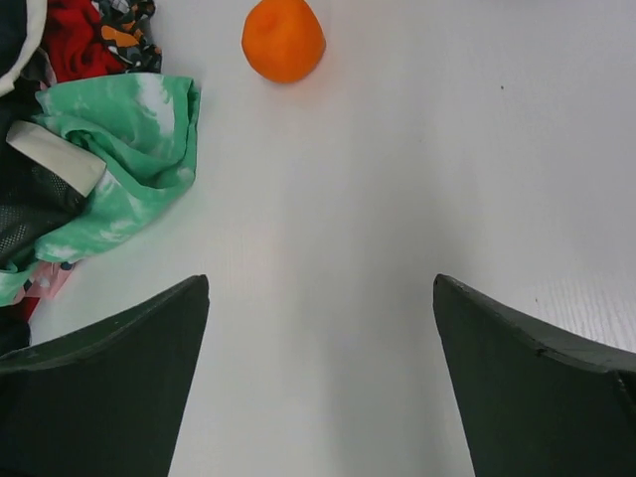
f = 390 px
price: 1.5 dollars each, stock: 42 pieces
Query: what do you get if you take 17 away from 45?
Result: taking 17 away from 45 leaves 28.
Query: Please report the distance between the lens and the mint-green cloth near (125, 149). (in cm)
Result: Its depth is about 38.2 cm.
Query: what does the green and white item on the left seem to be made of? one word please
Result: fabric
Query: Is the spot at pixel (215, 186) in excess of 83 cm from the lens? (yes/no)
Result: No.
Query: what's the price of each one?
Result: 1.5 dollars each
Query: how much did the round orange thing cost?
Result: i can't tell its cost from the photo.
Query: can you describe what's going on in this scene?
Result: a gripper's two dark jaws reach in from the bottom over a pale, mostly empty surface. a round orange object sits near the top, and a pile of fabrics in green, red and black is bunched up on the left.
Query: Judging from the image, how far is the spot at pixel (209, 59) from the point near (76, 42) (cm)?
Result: About 15.2 cm apart.
